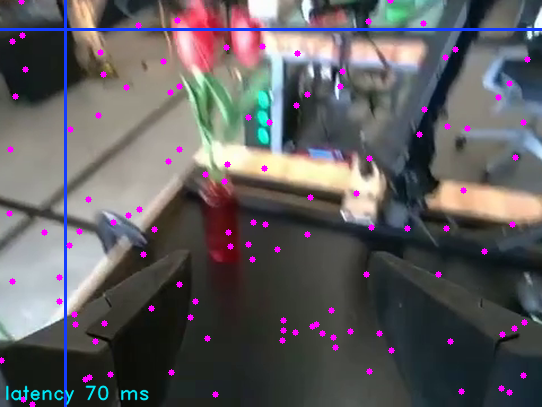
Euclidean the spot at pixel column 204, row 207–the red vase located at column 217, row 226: 3 centimetres.
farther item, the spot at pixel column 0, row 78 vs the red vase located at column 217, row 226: The spot at pixel column 0, row 78.
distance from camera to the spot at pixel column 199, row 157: 74 centimetres.
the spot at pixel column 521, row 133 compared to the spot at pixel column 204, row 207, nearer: The spot at pixel column 204, row 207.
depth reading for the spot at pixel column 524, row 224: 53 centimetres.
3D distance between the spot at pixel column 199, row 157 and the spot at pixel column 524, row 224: 56 centimetres.
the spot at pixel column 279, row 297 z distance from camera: 49 centimetres.
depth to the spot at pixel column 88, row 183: 217 centimetres.
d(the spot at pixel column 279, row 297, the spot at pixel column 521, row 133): 229 centimetres.
